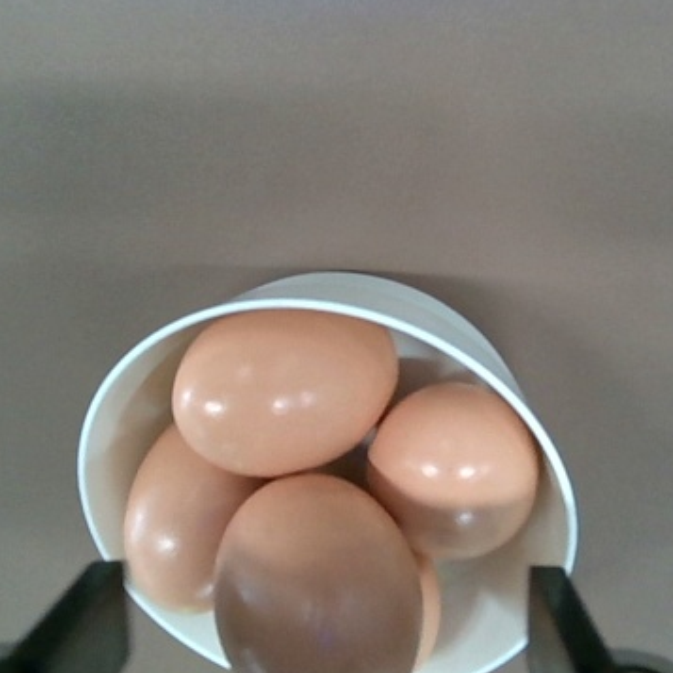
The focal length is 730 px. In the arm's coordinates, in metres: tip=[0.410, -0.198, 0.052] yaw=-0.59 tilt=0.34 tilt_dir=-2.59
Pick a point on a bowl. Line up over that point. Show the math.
Bowl: pixel (483, 590)
Spot straight below the gripper: (333, 585)
Error right in the picture ≈ 0.034 m
Error up in the picture ≈ -0.018 m
Picture right, in the arm's axes = (cos(yaw), sin(yaw)) = (cos(-0.59), sin(-0.59)) = (0.831, -0.556)
Picture up, in the arm's axes = (-sin(yaw), cos(yaw)) = (0.556, 0.831)
Move = error right × picture right + error up × picture up = 0.034 × (0.831, -0.556) + (-0.018) × (0.556, 0.831) = (0.018, -0.034) m
Target = tip + move = (0.410, -0.198) + (0.018, -0.034) = (0.428, -0.232) m
Distance to move = √(0.018² + (-0.034)²) = 0.038 m
Lined up before the move (within 0.02 m)? 0.038 ≥ 0.02, so no
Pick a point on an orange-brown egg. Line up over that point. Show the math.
Orange-brown egg: pixel (315, 600)
Spot straight below the gripper: (333, 585)
Error right in the picture ≈ -0.001 m
Error up in the picture ≈ 0.012 m, ignoring height (the point only appears below the landing spot because of the viewpoint)
Picture right, in the arm's axes = (cos(yaw), sin(yaw)) = (cos(-0.59), sin(-0.59)) = (0.831, -0.556)
Picture up, in the arm's axes = (-sin(yaw), cos(yaw)) = (0.556, 0.831)
Move = error right × picture right + error up × picture up = -0.001 × (0.831, -0.556) + 0.012 × (0.556, 0.831) = (0.006, 0.011) m
Target = tip + move = (0.410, -0.198) + (0.006, 0.011) = (0.416, -0.187) m
Distance to move = √(0.006² + 0.011²) = 0.013 m
Lined up before the move (within 0.02 m)? 0.013 < 0.02, so yes
